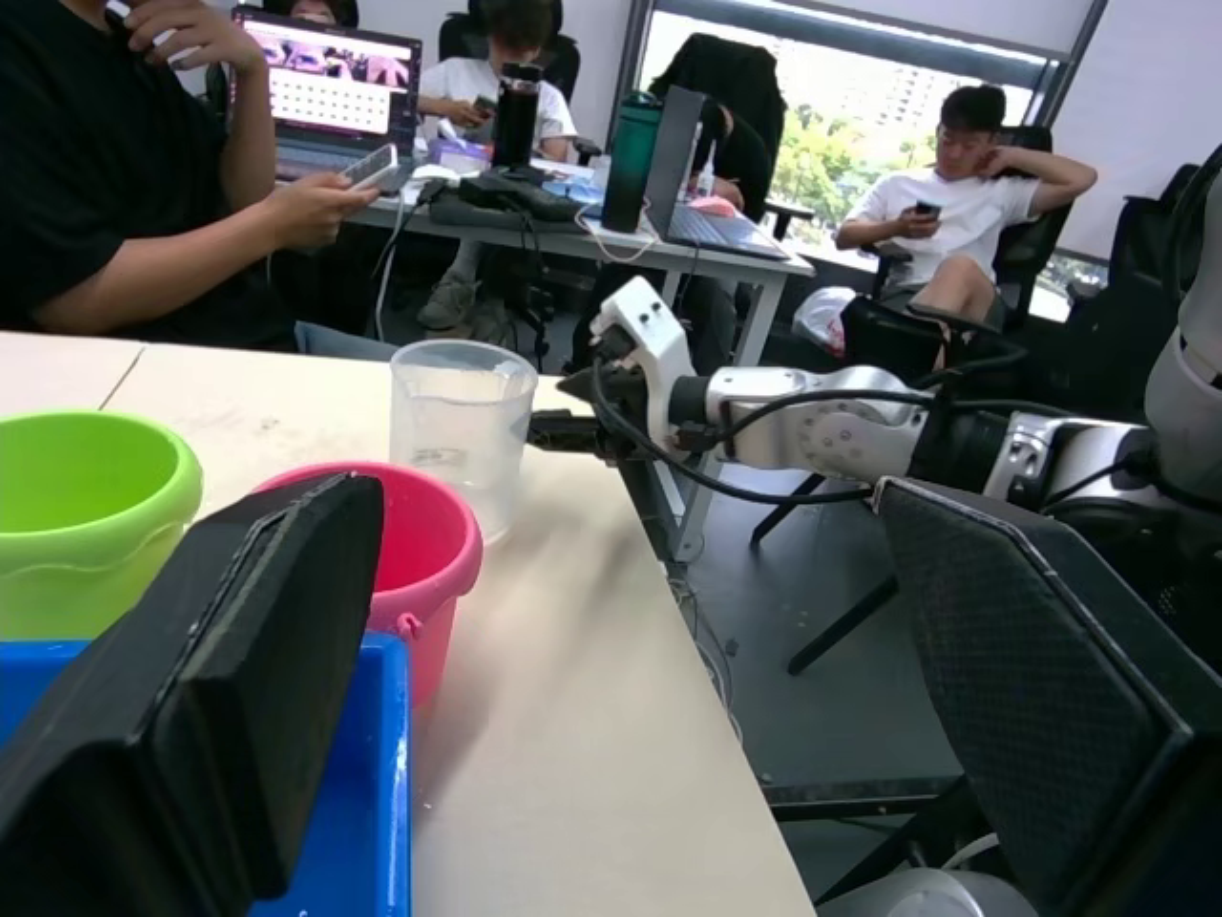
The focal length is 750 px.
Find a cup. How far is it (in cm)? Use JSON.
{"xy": [461, 425], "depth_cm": 42.9}
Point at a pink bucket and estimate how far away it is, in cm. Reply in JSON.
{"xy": [413, 610], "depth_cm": 29.1}
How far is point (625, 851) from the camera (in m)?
0.32
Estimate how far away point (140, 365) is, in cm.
59.6
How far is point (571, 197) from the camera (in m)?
1.21
